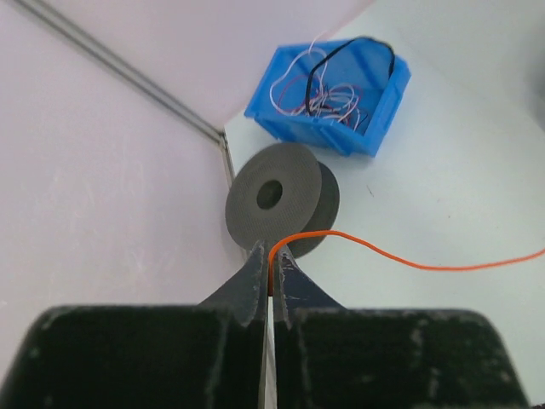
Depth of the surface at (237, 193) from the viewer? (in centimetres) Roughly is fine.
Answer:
The depth is 61 centimetres.
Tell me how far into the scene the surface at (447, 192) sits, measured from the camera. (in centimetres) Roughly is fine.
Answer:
Somewhere near 46 centimetres.
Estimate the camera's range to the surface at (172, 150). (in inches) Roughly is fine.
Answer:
Roughly 27 inches.
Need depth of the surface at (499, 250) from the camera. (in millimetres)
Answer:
Estimated at 396 millimetres.
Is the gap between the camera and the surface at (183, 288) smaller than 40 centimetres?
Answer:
no
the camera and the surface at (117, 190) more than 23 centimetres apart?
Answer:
yes
